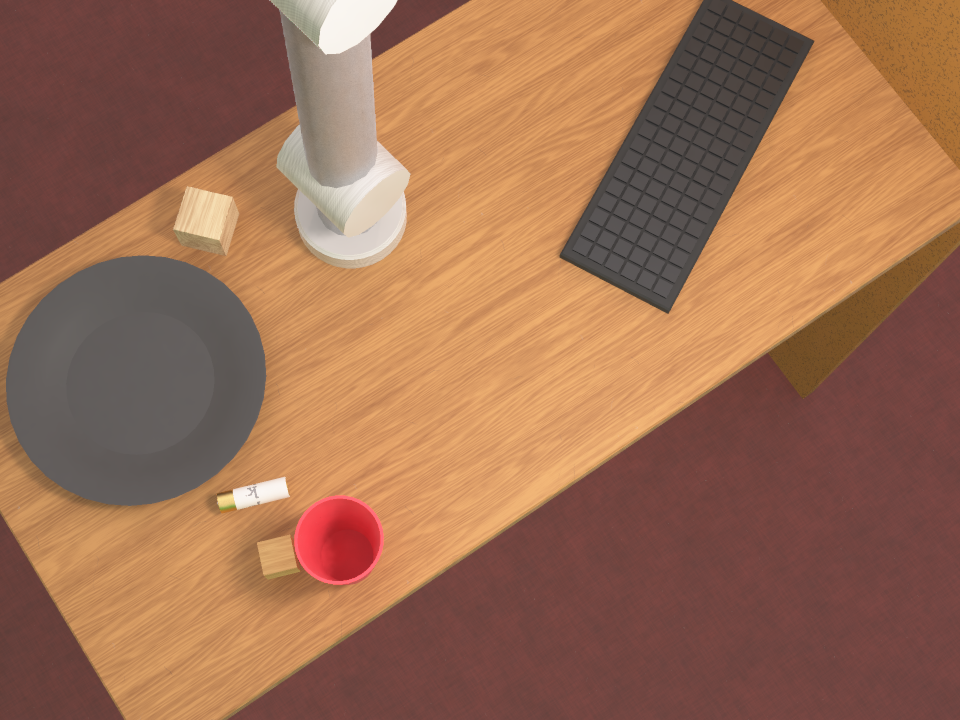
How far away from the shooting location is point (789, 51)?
1.576 m

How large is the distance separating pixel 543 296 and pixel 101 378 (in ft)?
1.528

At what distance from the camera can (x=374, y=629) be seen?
2.261 meters

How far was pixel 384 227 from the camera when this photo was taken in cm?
149.0

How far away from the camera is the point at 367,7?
105.0 cm

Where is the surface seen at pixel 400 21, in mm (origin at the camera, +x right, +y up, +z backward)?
(-141, 602, -2545)

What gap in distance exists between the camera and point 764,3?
1.607 metres

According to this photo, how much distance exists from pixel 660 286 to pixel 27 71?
1.469 meters

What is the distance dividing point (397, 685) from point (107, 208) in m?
0.941

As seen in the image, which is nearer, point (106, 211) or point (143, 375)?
point (143, 375)

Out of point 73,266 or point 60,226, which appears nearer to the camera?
point 73,266

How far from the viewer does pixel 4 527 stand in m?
2.293

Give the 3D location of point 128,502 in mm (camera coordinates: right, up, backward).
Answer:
(-349, -141, -1420)

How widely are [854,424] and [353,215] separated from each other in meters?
1.264

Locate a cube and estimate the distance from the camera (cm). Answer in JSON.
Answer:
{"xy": [206, 221], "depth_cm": 147.3}

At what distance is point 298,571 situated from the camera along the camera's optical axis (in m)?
1.424

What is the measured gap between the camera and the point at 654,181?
1529mm

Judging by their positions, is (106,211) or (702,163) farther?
(106,211)
